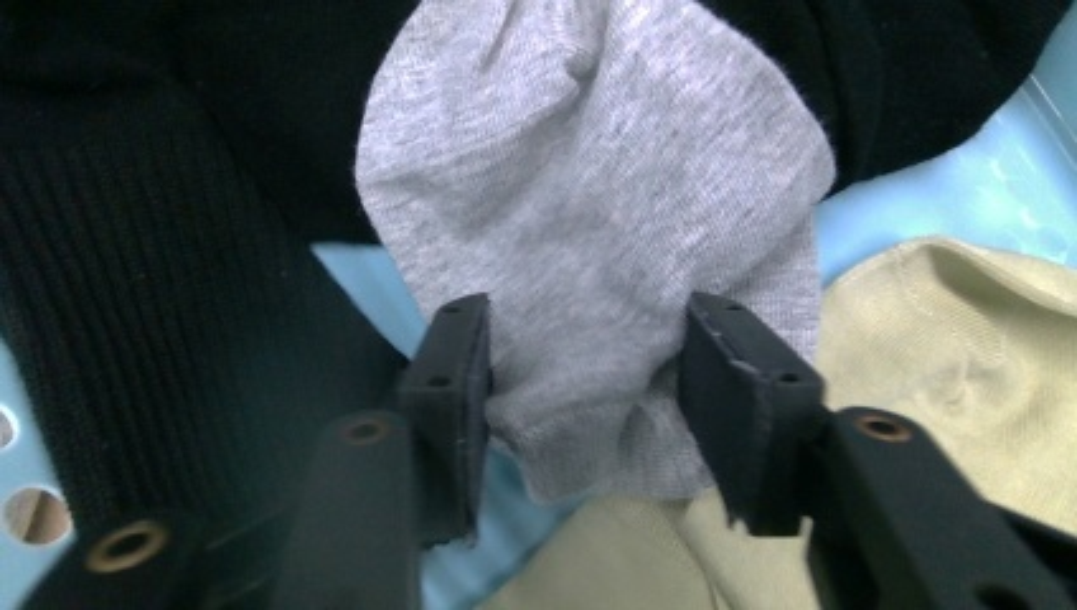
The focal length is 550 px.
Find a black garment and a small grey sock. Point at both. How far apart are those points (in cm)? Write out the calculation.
Black garment: at (196, 346), depth: about 10.3 cm
Small grey sock: at (595, 161), depth: about 10.6 cm
Offset across the image: about 8.3 cm
Depth offset = 10.6 - 10.3 = 0.3 cm
Straight-line distance = sqrt(offset across the image^2 + depth offset^2) = sqrt(8.3^2 + 0.3^2) = 8.3 cm
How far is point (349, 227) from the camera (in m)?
0.122
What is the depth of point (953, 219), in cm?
12.4
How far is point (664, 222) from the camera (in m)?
0.088
